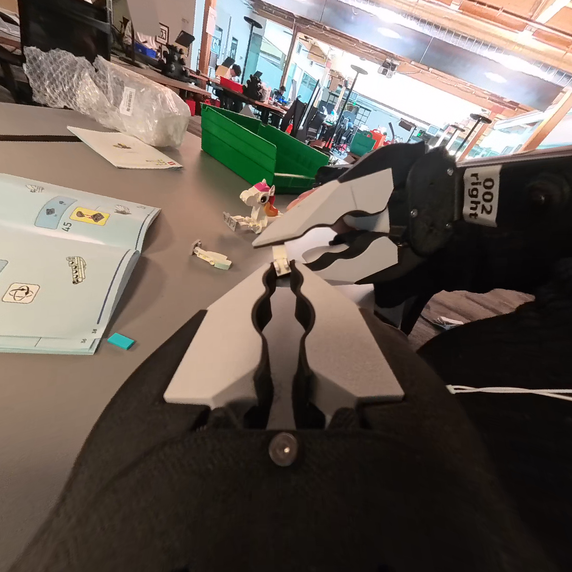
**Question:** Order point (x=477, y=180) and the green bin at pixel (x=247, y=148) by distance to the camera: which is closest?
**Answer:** Point (x=477, y=180)

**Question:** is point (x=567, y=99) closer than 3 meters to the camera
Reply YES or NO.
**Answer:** NO

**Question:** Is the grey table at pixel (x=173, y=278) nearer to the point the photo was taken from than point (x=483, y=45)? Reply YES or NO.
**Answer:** YES

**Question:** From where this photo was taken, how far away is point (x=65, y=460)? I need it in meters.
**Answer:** ~0.128 meters

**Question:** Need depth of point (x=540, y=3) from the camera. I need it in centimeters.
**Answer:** ~372.0 centimeters

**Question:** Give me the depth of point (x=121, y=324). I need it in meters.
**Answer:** ~0.197 meters

